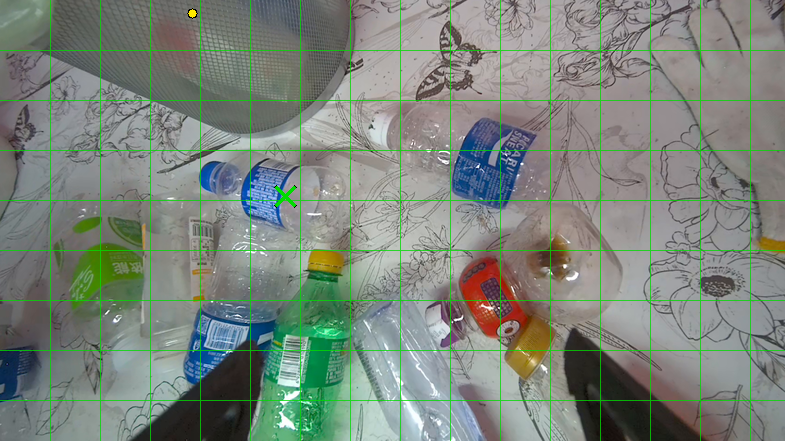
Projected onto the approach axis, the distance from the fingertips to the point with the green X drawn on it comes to 169 millimetres.
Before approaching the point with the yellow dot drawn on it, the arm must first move 143 millimetres to the left and 88 millimetres up.
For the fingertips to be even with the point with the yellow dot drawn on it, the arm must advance 161 millimetres.
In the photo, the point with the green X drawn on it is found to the left of the gripper.
